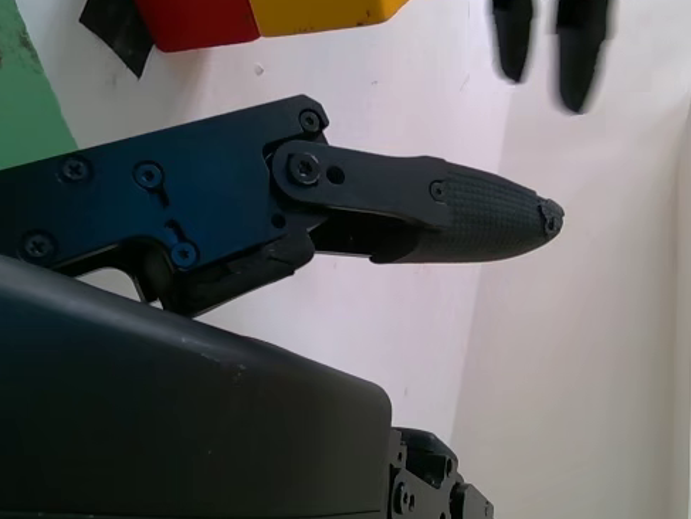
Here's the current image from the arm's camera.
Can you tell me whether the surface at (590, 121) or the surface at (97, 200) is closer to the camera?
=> The surface at (97, 200).
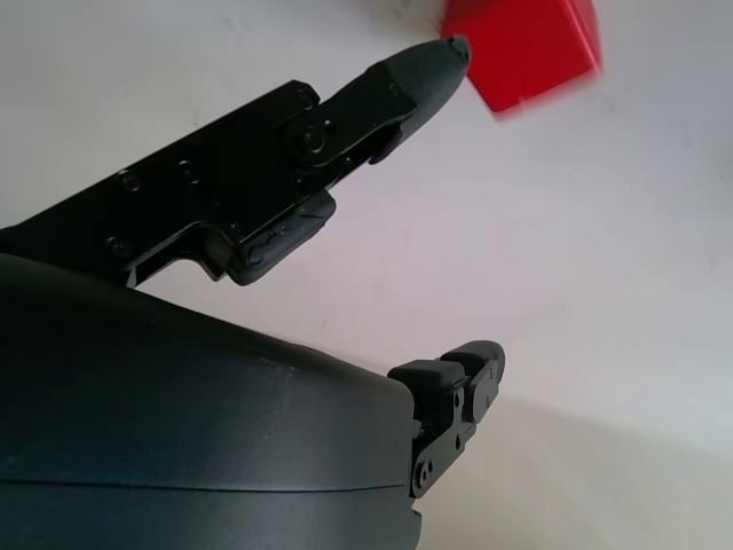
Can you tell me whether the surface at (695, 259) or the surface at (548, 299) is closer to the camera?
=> The surface at (695, 259).
